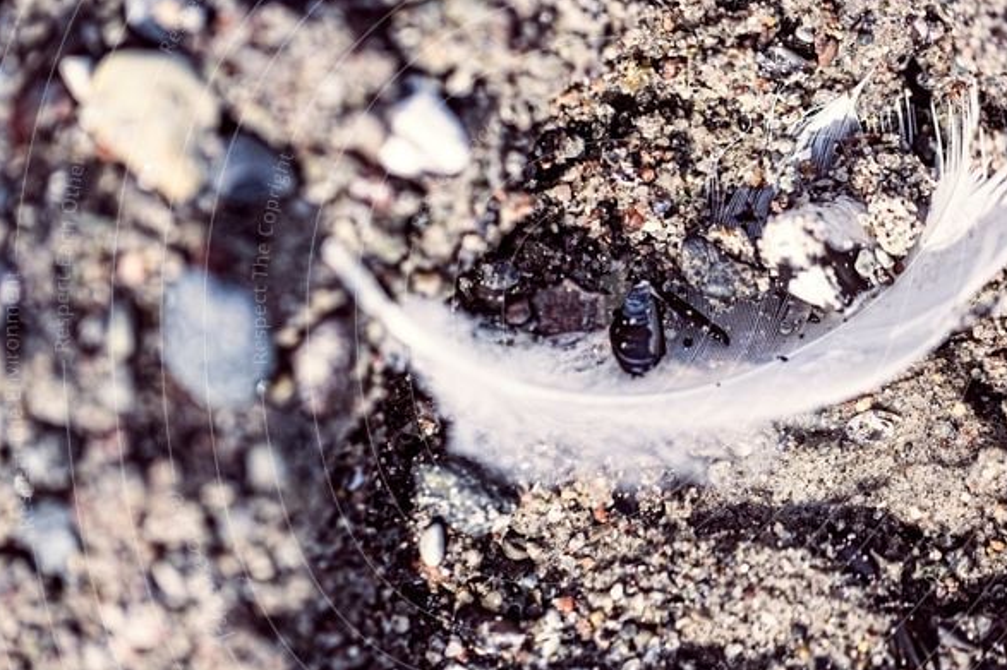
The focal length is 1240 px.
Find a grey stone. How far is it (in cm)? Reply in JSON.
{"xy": [217, 340], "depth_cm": 10.5}
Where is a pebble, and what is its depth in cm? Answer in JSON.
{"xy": [148, 117], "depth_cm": 10.5}
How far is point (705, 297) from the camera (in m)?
0.110
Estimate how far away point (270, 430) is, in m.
0.106
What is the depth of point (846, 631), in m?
0.109
